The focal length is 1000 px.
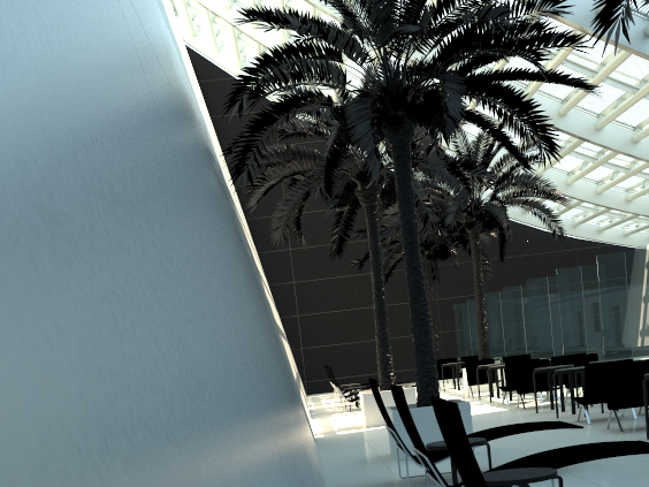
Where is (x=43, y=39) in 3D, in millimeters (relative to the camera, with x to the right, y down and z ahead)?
(-410, -287, 1566)

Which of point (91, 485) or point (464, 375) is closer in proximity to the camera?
point (91, 485)

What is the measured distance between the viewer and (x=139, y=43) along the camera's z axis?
14.9 feet

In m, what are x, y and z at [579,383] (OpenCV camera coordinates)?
(4.89, 2.65, 19.23)

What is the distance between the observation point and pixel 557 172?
107 feet

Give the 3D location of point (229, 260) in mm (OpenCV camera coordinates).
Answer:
(-558, 105, 6035)

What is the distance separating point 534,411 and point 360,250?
20.6 metres

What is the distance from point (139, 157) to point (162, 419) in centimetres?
125

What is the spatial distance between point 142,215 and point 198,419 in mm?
495

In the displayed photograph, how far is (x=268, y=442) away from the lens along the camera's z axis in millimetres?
3478

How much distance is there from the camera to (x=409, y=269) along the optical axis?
1343 cm

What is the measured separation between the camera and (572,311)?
21.4 m

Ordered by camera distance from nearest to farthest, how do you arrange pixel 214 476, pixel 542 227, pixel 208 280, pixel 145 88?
pixel 214 476
pixel 208 280
pixel 145 88
pixel 542 227

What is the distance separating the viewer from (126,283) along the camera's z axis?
147cm

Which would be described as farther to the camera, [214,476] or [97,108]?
[97,108]

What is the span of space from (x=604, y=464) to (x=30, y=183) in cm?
991

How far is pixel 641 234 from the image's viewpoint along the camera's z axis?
38018 mm

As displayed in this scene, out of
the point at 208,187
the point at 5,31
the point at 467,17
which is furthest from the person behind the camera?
the point at 467,17

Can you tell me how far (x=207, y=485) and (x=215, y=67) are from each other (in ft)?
125

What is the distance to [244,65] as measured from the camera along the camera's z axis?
126ft

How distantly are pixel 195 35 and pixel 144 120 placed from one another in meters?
36.0

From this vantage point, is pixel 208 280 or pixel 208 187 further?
pixel 208 187

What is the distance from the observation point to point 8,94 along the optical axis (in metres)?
1.13
